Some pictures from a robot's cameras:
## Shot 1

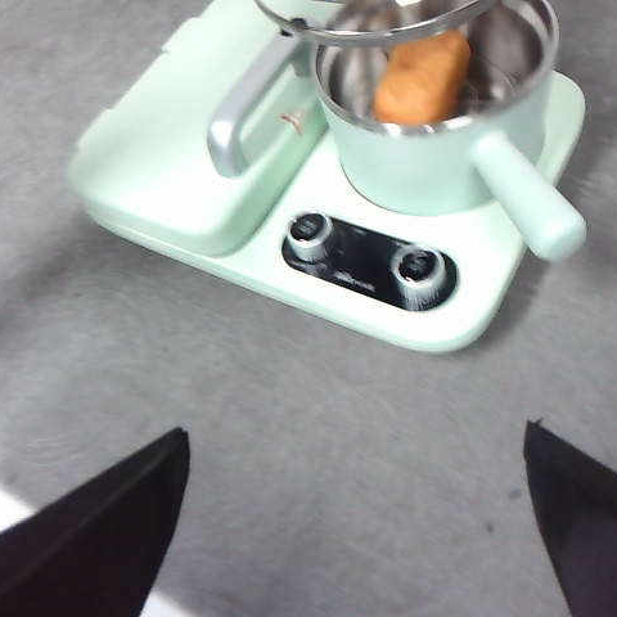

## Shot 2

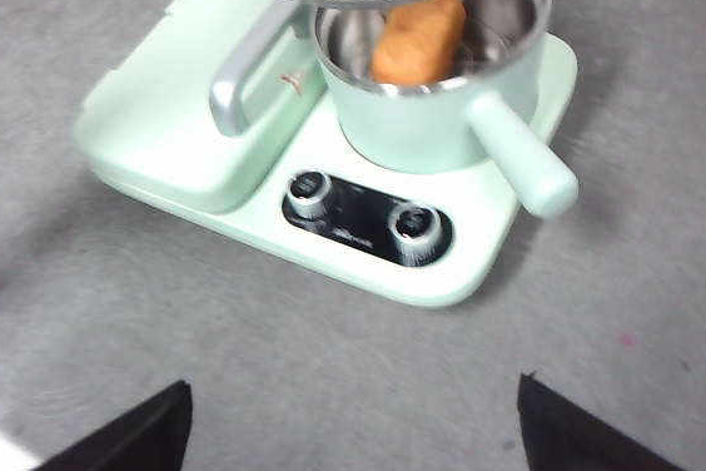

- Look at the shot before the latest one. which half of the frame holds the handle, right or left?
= right
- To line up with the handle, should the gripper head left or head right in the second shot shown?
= right
